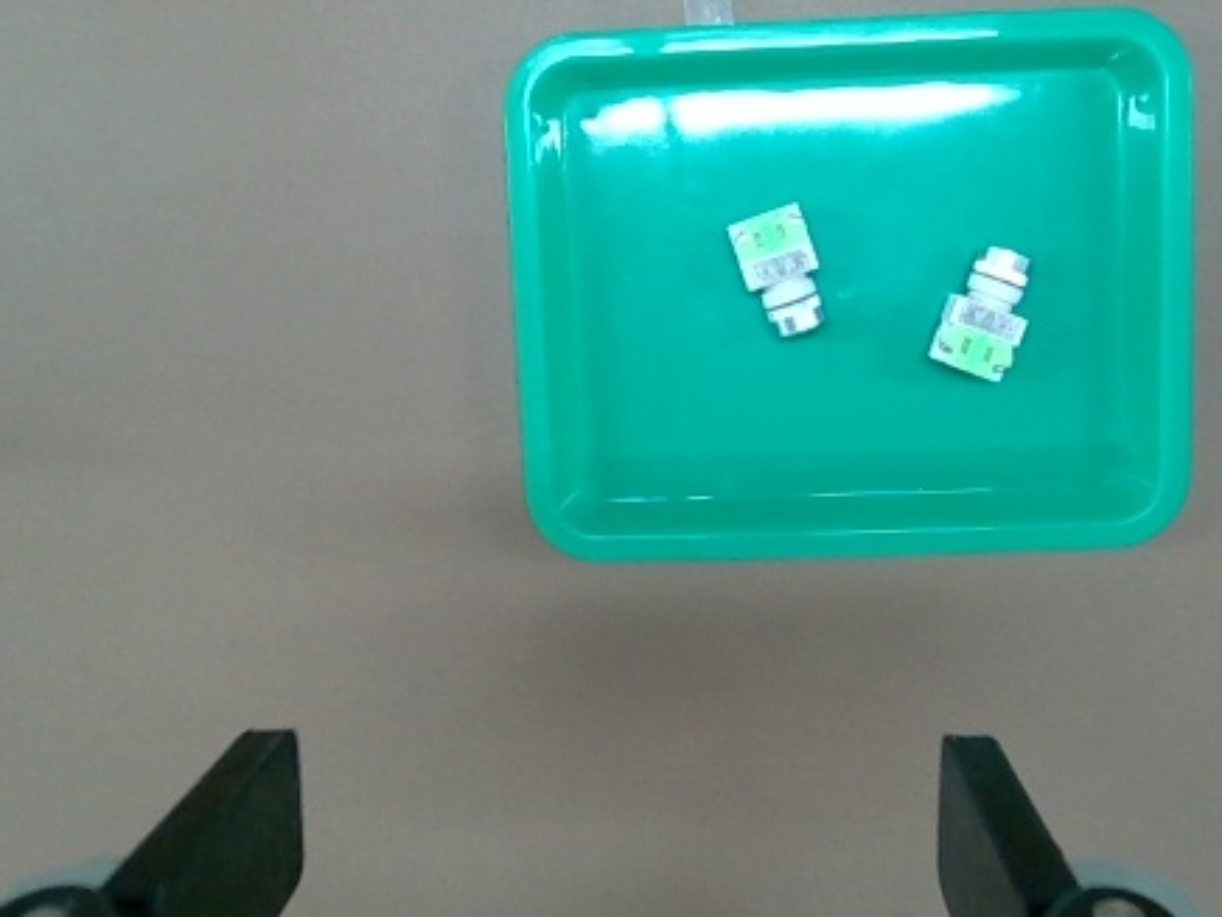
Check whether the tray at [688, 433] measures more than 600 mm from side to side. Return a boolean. false
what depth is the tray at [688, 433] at 58.0 cm
